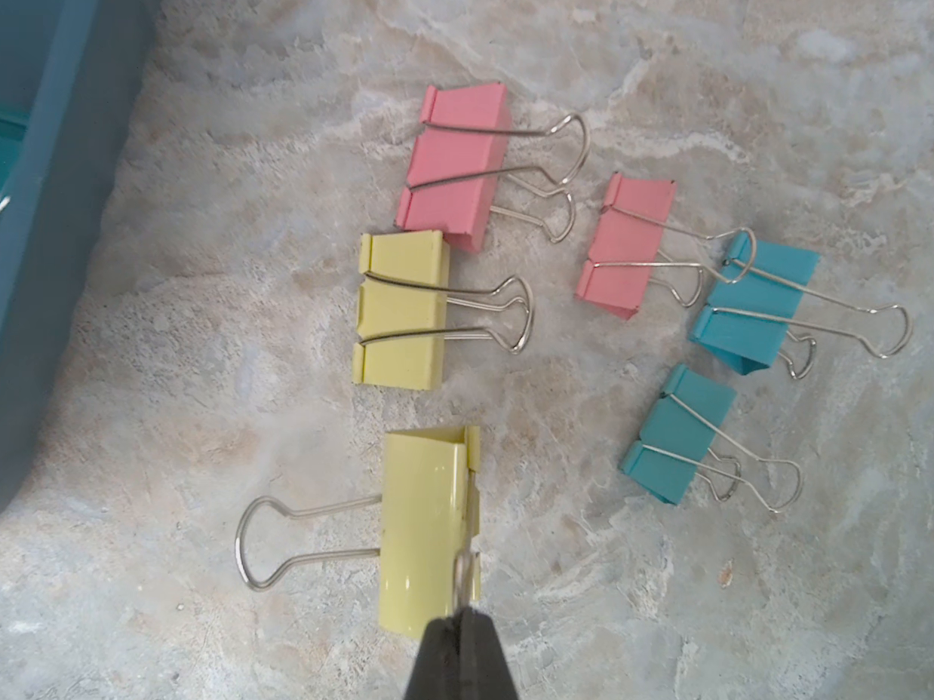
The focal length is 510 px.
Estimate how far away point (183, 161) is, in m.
0.171
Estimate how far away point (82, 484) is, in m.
0.165
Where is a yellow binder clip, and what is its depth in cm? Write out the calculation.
Position in the image: (404, 296)
Edges: (440, 381), (448, 246)
Size in the image = sqrt((448 - 440)^2 + (381 - 246)^2) = 135 px
Physical size: about 4.4 cm
Depth = focal length * physical size / size in the image = 510 * 4.4 / 135 = 16.6 cm
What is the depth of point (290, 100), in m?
0.180
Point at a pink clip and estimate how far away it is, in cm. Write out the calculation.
Position in the image: (625, 239)
Edges: (605, 308), (644, 180)
Size in the image = sqrt((644 - 605)^2 + (308 - 180)^2) = 134 px
Physical size: about 5.1 cm
Depth = focal length * physical size / size in the image = 510 * 5.1 / 134 = 19.4 cm
